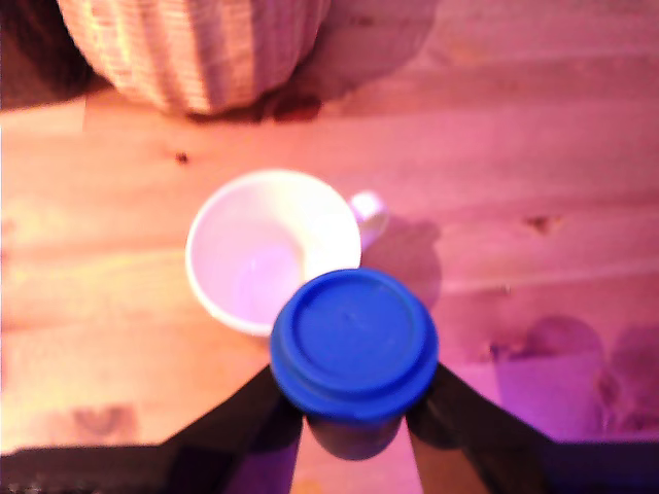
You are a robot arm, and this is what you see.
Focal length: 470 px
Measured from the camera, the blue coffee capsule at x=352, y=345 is 3 in away.
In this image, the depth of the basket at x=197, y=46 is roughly 11 in.
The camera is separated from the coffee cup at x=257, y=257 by 12 in.
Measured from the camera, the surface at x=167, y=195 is 13 in away.
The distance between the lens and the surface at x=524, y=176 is 13 in.
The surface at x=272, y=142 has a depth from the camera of 13 in.
